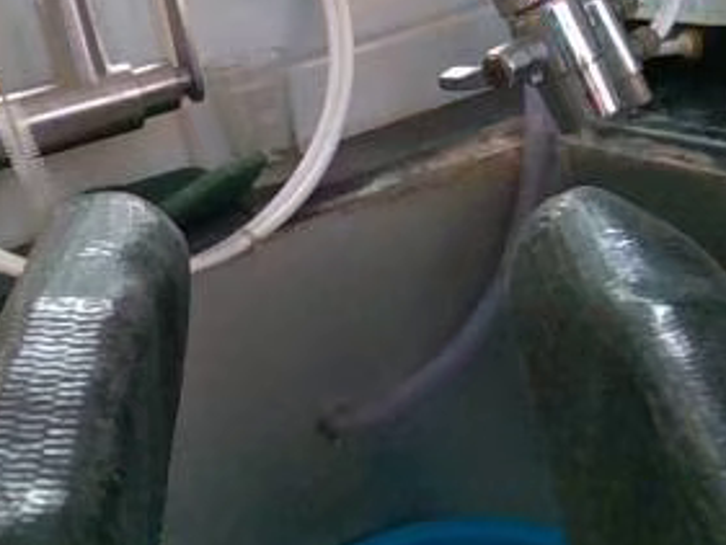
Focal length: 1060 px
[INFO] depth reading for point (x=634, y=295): 80 millimetres.
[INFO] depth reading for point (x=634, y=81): 316 millimetres.
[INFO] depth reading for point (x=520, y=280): 103 millimetres.
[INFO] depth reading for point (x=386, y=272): 465 millimetres.
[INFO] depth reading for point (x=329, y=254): 451 millimetres.
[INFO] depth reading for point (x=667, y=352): 72 millimetres.
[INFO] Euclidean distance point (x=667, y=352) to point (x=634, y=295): 8 millimetres.
